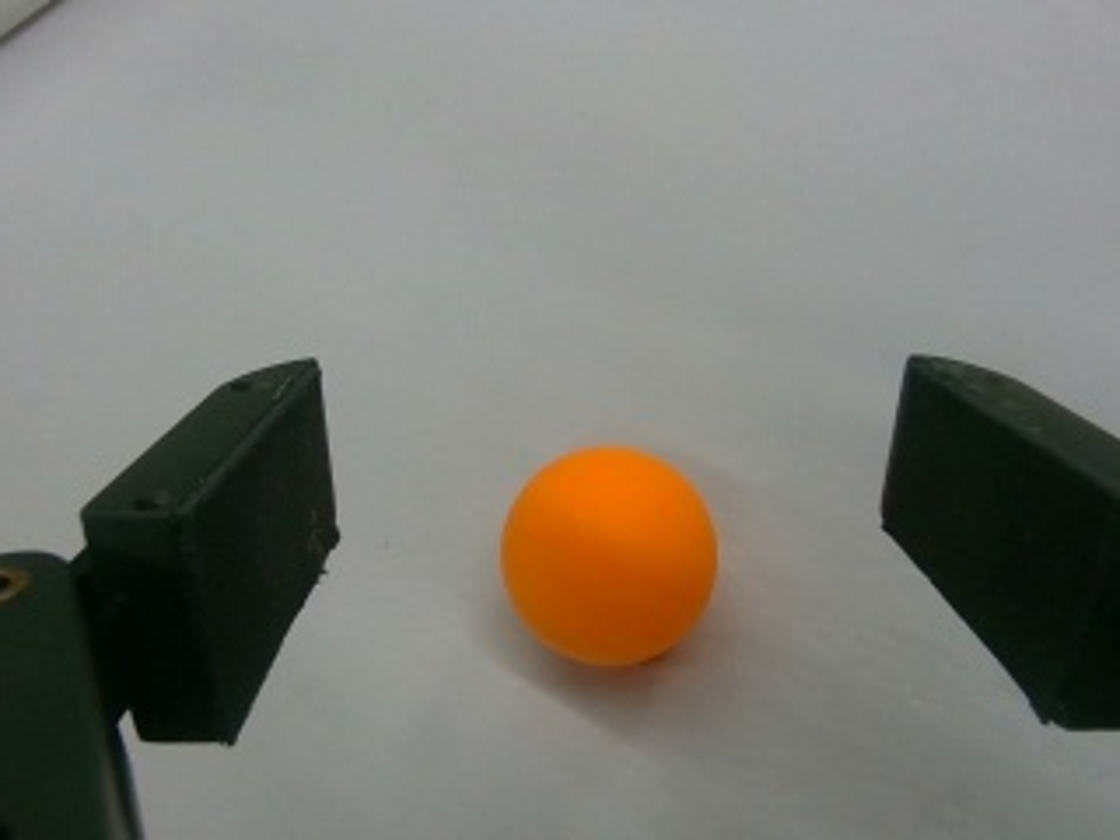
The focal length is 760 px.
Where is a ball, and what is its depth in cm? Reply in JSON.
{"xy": [610, 558], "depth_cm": 13.2}
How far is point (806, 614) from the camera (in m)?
0.152
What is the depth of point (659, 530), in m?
0.134
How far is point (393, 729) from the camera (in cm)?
15.0
